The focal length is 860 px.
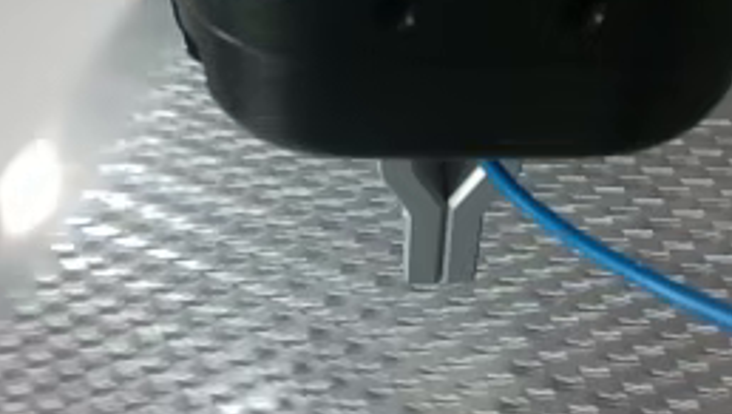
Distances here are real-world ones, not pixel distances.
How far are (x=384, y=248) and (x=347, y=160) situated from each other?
61 millimetres

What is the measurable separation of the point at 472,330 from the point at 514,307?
24mm

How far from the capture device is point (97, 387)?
43.1 cm

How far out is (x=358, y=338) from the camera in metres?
0.425

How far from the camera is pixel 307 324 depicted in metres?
0.433

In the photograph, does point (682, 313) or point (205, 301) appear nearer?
point (682, 313)

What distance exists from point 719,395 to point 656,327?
41 millimetres

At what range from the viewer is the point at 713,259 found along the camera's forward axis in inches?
16.63

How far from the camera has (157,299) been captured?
1.480 ft

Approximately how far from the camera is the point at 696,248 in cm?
42.7

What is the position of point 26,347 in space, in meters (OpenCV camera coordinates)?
(-0.176, 0.073, 0.448)

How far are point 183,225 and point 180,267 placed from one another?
2.6 centimetres

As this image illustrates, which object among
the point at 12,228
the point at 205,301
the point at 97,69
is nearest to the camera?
the point at 205,301

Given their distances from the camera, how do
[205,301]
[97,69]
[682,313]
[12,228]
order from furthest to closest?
[97,69] > [12,228] > [205,301] > [682,313]

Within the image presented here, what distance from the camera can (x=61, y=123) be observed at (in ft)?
1.715

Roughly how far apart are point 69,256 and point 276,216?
0.116m

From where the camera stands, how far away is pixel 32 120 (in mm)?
527

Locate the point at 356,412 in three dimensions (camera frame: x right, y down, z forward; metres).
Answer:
(-0.005, 0.098, 0.406)

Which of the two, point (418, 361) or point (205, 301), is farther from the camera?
point (205, 301)

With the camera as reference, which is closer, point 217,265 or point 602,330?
point 602,330

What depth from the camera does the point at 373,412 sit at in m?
0.405

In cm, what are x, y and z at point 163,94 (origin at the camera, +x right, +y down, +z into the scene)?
(-12.2, -6.7, 52.3)
